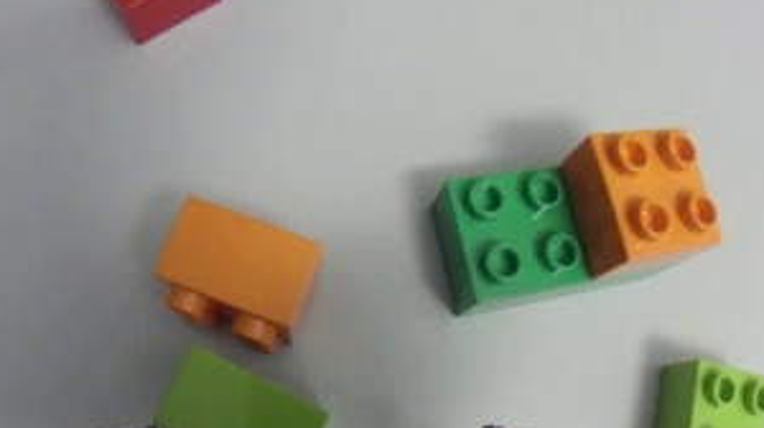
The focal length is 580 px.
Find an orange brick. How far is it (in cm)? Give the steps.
Position in the image: (238, 263)
Opposite edges: (163, 246), (303, 302)
Size in the image = √((303 - 163)² + (302 - 246)²) = 151 px
Real size ≈ 3.2 cm
Distance from the camera = focal length × real size / size in the image = 580 × 3.2 / 151 = 12.3 cm
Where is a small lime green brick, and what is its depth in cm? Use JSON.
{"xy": [714, 403], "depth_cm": 12.9}
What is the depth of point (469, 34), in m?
0.169
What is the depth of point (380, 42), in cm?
16.7
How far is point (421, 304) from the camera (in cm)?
15.1
